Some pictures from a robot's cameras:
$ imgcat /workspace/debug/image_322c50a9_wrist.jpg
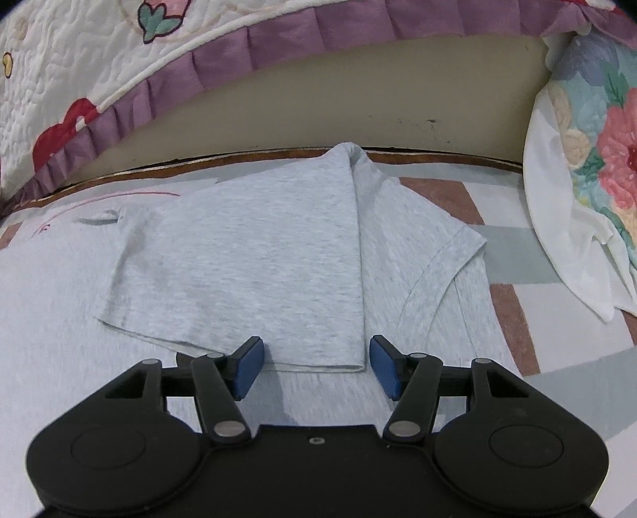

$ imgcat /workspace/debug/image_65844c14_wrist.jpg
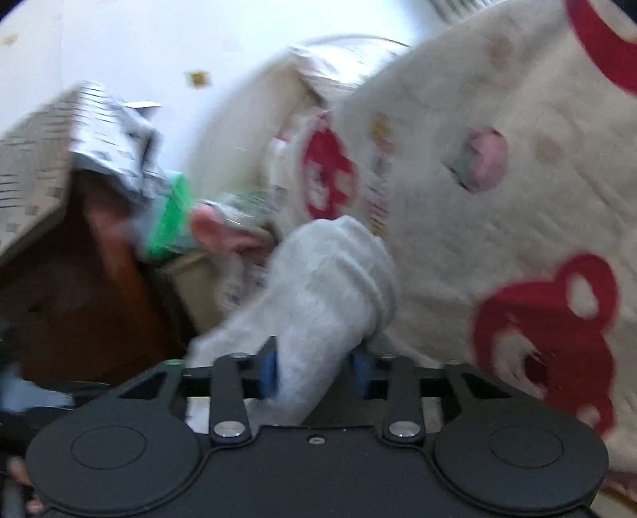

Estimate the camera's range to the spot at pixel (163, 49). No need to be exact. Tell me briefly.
0.89 meters or so.
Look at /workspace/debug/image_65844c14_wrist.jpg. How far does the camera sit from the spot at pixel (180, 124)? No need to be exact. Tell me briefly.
Approximately 0.95 meters.
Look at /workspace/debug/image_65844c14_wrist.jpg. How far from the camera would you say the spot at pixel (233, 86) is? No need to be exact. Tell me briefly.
I'd say 0.97 meters.
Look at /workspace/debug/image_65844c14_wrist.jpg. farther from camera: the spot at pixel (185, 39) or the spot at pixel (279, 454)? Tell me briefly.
The spot at pixel (185, 39) is the farther one.
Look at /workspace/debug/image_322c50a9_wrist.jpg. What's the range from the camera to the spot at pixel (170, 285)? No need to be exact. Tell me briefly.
I'd say 0.18 meters.
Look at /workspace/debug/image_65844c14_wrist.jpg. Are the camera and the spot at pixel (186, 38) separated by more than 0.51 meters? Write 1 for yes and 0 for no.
1
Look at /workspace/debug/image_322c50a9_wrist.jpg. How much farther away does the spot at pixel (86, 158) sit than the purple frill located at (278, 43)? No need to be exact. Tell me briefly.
About 0.09 meters.
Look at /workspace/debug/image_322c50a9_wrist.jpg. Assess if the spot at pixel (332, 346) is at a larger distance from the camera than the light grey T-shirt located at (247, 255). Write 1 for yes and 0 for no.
0
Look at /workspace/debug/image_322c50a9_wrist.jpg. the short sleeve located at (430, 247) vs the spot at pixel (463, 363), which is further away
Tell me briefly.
the short sleeve located at (430, 247)
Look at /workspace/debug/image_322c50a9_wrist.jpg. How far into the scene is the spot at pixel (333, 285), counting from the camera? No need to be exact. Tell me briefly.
Around 0.18 meters.
